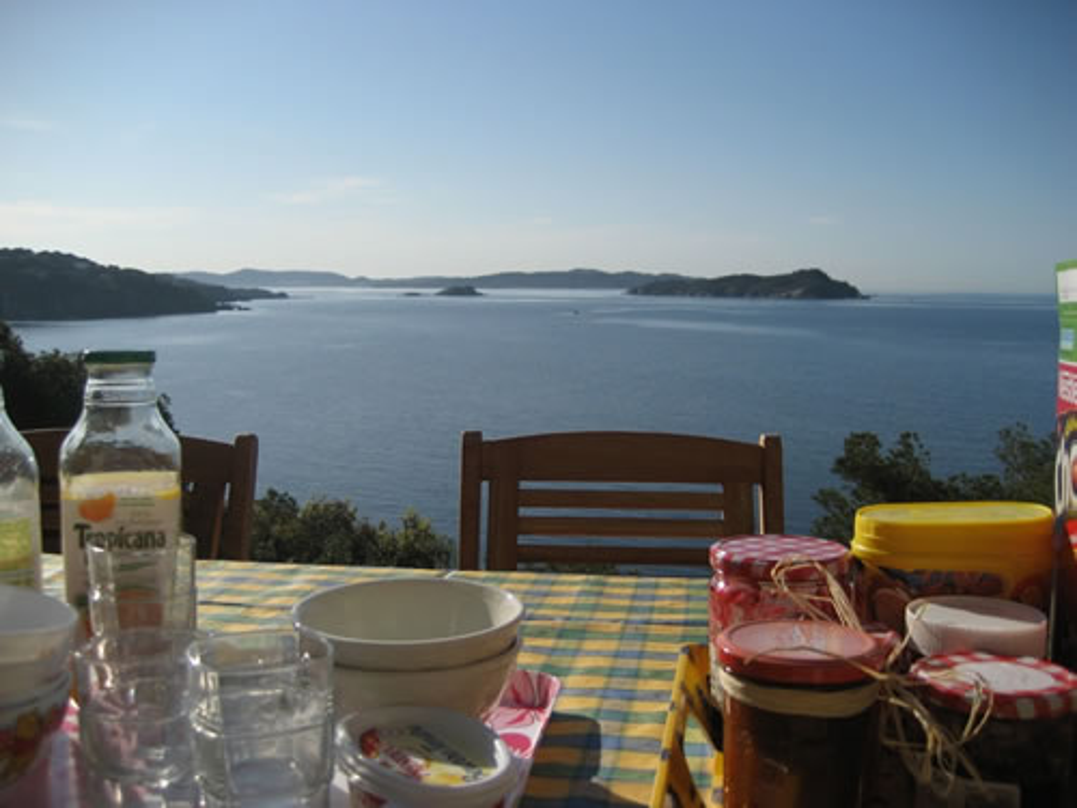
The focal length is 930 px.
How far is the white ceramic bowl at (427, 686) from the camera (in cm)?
52.3
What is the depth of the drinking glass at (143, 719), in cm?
49.3
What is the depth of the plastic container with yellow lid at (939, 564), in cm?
48.2
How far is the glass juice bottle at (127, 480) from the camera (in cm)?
62.9
